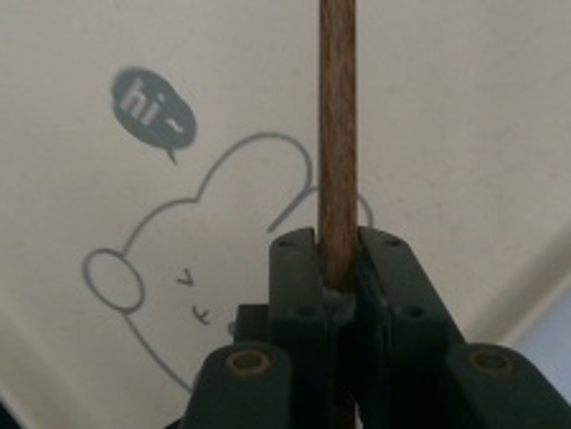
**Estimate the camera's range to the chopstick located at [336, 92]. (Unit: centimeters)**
9.8 centimeters

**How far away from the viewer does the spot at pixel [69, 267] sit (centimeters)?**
17.0 centimeters

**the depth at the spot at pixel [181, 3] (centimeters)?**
17.4 centimeters

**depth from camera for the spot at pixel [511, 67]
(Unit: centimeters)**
15.0 centimeters

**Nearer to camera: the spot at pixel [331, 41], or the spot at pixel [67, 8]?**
the spot at pixel [331, 41]

